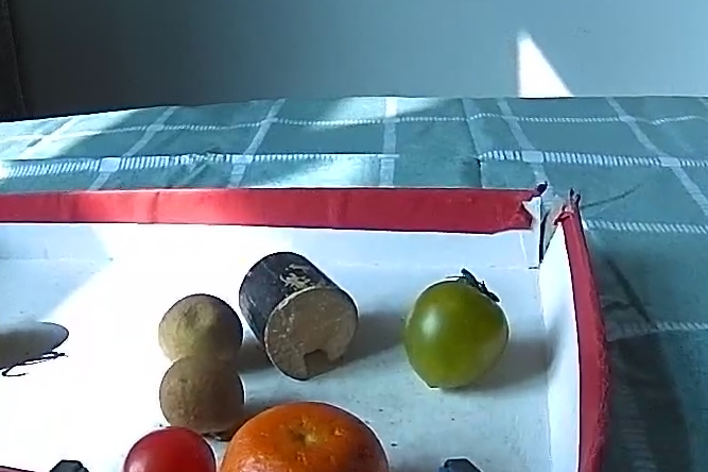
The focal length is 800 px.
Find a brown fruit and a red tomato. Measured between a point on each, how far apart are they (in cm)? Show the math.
Brown fruit: pixel (199, 390), depth ≈ 24.7 cm
Red tomato: pixel (175, 461), depth ≈ 20.1 cm
Offset in the image plane ≈ 1.3 cm
Depth offset = 24.7 - 20.1 = 4.6 cm
Total distance = √(offset in the image plane² + depth offset²) = √(1.3² + 4.6²) = 4.8 cm
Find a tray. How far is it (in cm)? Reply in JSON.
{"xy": [81, 274], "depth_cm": 36.6}
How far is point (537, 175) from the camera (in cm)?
43.1
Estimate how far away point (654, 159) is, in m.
0.451
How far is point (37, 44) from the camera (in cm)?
133.3
